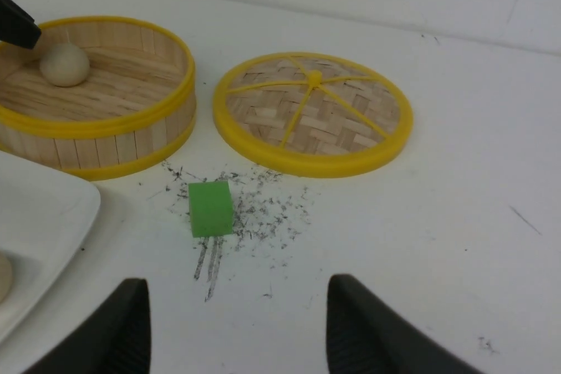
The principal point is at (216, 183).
in camera coordinates (x right, y forward, z up), what is the position of the woven lid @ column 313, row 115? use meters.
(0.101, 0.526, 0.071)
